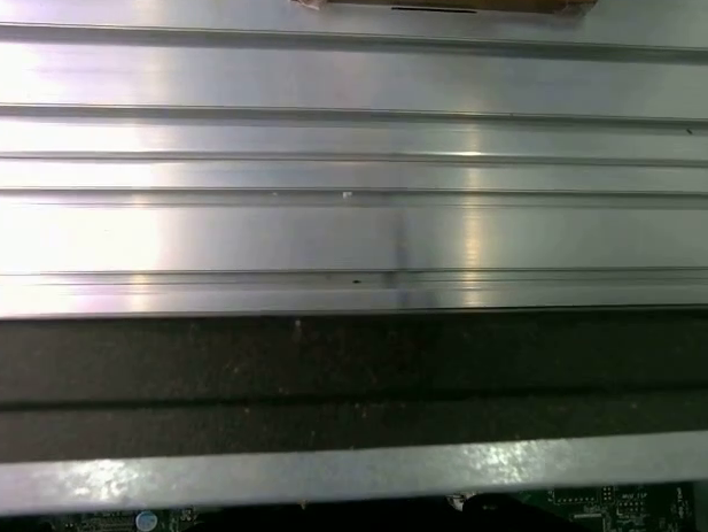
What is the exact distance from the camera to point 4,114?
0.215m

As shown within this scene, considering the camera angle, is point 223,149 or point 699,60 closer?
point 223,149

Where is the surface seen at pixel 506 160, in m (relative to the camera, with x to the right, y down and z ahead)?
(0.079, -0.054, 0.234)

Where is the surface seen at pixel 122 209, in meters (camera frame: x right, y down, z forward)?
(-0.112, -0.027, 0.217)

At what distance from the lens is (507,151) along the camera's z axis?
0.235 meters

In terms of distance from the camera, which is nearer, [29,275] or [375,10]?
[29,275]

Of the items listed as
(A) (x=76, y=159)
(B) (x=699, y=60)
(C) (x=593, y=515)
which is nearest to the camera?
(C) (x=593, y=515)

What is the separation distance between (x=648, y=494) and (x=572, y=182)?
15.1 centimetres

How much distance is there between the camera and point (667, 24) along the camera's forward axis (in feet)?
0.810

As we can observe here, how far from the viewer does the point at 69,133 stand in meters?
0.216

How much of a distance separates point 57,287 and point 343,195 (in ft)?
0.465

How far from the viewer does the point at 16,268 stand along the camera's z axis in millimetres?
209

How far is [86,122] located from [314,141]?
4.35 inches

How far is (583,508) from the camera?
0.641 ft

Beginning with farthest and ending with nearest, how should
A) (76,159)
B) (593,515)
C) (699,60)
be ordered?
(699,60), (76,159), (593,515)

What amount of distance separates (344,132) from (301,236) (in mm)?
57

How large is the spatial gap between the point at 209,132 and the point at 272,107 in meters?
0.033

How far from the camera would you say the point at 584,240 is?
233mm

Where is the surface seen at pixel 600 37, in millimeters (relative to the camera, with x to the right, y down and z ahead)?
(133, -123, 243)

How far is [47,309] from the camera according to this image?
0.207m

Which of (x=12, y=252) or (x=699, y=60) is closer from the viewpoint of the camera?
(x=12, y=252)

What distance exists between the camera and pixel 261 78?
22.6cm

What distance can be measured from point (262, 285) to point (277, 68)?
109 millimetres
